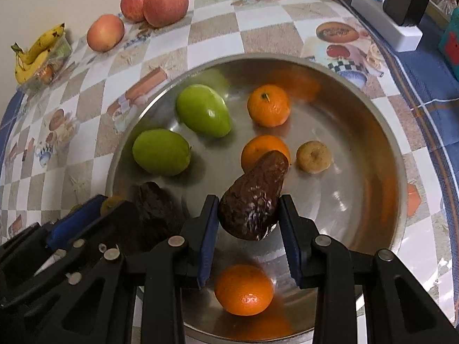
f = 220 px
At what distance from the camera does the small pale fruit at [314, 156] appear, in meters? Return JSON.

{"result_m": 0.147}

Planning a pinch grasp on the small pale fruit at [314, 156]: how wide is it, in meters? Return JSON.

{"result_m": 0.026}

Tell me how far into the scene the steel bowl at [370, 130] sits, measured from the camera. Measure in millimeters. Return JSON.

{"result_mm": 144}

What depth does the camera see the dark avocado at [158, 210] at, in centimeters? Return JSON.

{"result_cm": 14.2}

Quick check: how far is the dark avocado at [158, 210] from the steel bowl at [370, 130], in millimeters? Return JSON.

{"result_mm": 169}

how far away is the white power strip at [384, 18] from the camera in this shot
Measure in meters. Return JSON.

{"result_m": 0.193}

